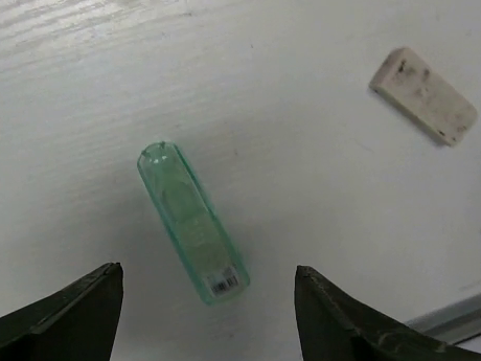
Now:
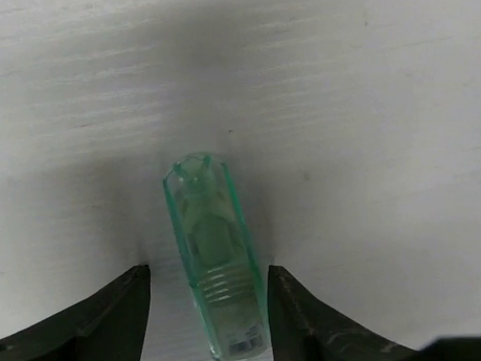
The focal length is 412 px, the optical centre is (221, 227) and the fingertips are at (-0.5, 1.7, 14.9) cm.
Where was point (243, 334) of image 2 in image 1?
[220, 275]
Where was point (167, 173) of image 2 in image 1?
[138, 157]
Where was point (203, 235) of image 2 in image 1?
[172, 198]
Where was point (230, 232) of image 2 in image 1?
[192, 192]
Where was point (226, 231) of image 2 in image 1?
[189, 192]
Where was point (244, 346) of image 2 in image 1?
[223, 286]
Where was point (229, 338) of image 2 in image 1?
[209, 279]
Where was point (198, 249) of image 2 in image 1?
[170, 208]
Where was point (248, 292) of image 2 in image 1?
[216, 237]
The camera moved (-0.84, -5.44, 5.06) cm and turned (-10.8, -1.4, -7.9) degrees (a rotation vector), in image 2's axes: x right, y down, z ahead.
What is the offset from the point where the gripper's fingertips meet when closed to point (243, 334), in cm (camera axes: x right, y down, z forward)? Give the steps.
In image 1: (220, 275)
Lens distortion: small
With the camera's turn undone = (220, 275) rotated by (10.8, 1.4, 7.9) degrees = (229, 197)
Shift in y = 197 - 334 = -137 px
Pixels from centre = 197 - 227 = -30 px
Depth = (focal length × move down - pixels from centre × move ahead) / shift = (412 × (-5.44) - (-30) × 5.06) / (-137) = (-2241.28 - (-151.8)) / (-137) = -2089.48 / (-137) = 15.3 cm
Right of the camera = (x - centre x) × depth / focal length = (243 - 221) × 15.3 / 412 = 0.8 cm
Down from the camera = (y - centre y) × depth / focal length = (334 - 227) × 15.3 / 412 = 4.0 cm
From the fingertips = (right, down, depth) - fingertips = (0.8, 4.0, 15.3) - (-0.5, 1.7, 14.9) = (1.3, 2.3, 0.4) cm
Would closing now pinch that exact spot? maybe
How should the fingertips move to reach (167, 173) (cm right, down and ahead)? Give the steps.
In image 1: (138, 157)
Lens distortion: small
With the camera's turn undone = (138, 157) rotated by (10.8, 1.4, 7.9) degrees = (161, 63)
Shift in y = 63 - 173 = -110 px
Pixels from centre = 63 - 227 = -164 px
Depth = (focal length × move down - pixels from centre × move ahead) / shift = (412 × (-5.44) - (-164) × 5.06) / (-110) = (-2241.28 - (-829.84)) / (-110) = -1411.44 / (-110) = 12.8 cm
Right of the camera = (x - centre x) × depth / focal length = (167 - 221) × 12.8 / 412 = -1.7 cm
Down from the camera = (y - centre y) × depth / focal length = (173 - 227) × 12.8 / 412 = -1.7 cm
From the fingertips = (right, down, depth) - fingertips = (-1.7, -1.7, 12.8) - (-0.5, 1.7, 14.9) = (-1.2, -3.4, -2.1) cm
Would closing now pinch that exact spot? no
